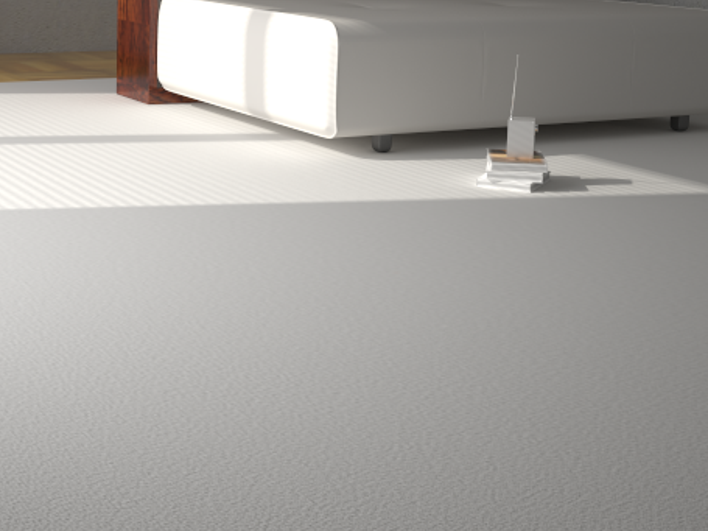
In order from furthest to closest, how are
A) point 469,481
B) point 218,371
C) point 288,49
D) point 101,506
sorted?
point 288,49
point 218,371
point 469,481
point 101,506

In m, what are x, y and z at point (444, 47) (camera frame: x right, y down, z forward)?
(0.35, -0.84, 5.27)

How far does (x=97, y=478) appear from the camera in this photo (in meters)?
2.26

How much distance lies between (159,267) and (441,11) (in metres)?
2.56

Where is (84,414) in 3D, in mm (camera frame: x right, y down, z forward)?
(-489, 270, 2523)

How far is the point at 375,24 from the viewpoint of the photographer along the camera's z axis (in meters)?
5.14

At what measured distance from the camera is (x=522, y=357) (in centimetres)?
297

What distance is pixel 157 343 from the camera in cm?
294

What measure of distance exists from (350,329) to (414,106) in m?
2.30

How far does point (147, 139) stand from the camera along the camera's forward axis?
5.45 m

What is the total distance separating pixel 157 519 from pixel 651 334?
1441 mm

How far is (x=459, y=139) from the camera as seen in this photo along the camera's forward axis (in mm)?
5737

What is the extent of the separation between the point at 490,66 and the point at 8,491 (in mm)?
3584

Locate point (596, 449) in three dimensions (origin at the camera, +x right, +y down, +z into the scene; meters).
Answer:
(0.42, 0.31, 2.50)

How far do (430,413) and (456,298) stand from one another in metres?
0.80

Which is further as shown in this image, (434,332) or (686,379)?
(434,332)

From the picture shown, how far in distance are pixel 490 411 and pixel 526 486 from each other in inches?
13.2

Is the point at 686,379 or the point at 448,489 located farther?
the point at 686,379

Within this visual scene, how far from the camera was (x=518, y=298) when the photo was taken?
11.2ft

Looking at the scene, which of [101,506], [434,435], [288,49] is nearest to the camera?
[101,506]

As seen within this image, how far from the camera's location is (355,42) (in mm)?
5059

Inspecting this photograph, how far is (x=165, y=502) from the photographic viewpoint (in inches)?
86.1

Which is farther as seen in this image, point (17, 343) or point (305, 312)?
point (305, 312)
